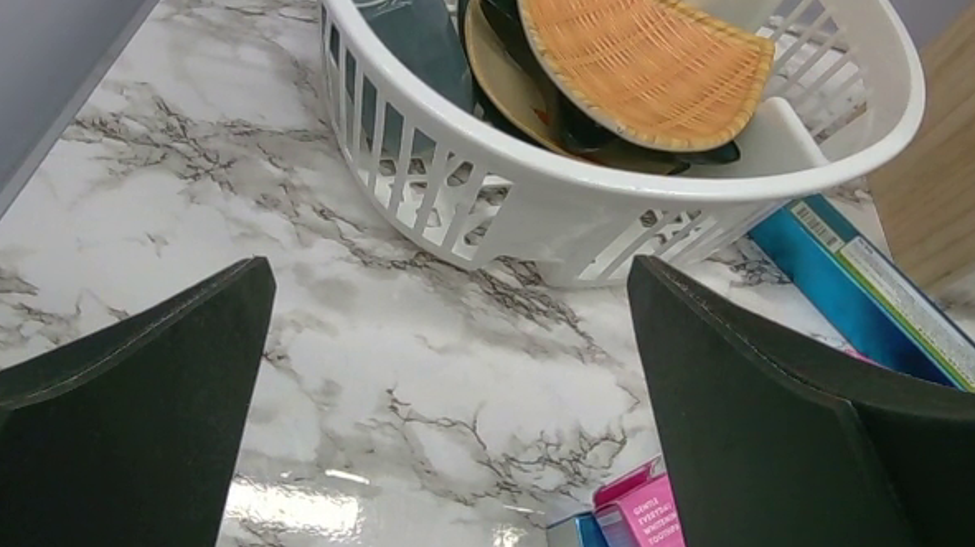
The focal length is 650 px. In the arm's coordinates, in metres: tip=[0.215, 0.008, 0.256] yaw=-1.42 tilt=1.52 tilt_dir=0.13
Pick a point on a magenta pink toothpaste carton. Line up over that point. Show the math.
Magenta pink toothpaste carton: pixel (637, 514)
Going straight down, the gripper lands at: (350, 497)
Error right in the image ~ 0.124 m
Error up in the image ~ -0.019 m
Image right, in the arm's axes = (cos(yaw), sin(yaw)) = (cos(-1.42), sin(-1.42)) = (0.150, -0.989)
Image up, in the arm's axes = (-sin(yaw), cos(yaw)) = (0.989, 0.150)
Move = error right * image right + error up * image up = 0.124 * (0.150, -0.989) + (-0.019) * (0.989, 0.150) = (0.000, -0.125) m
Target = tip + move = (0.215, 0.008) + (0.000, -0.125) = (0.215, -0.117) m
Distance to move = sqrt(0.000**2 + (-0.125)**2) = 0.125 m
Lined up before moving (within 0.02 m)? 0.125 >= 0.02, so no
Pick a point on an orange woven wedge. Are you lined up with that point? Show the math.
Orange woven wedge: pixel (659, 70)
Going straight down, the gripper lands at: (350, 497)
Error right in the image ~ 0.197 m
Error up in the image ~ 0.299 m
Image right, in the arm's axes = (cos(yaw), sin(yaw)) = (cos(-1.42), sin(-1.42)) = (0.150, -0.989)
Image up, in the arm's axes = (-sin(yaw), cos(yaw)) = (0.989, 0.150)
Move = error right * image right + error up * image up = 0.197 * (0.150, -0.989) + 0.299 * (0.989, 0.150) = (0.325, -0.150) m
Target = tip + move = (0.215, 0.008) + (0.325, -0.150) = (0.540, -0.142) m
Distance to move = sqrt(0.325**2 + (-0.150)**2) = 0.358 m
Lined up (within 0.02 m)? 0.358 >= 0.02, so no
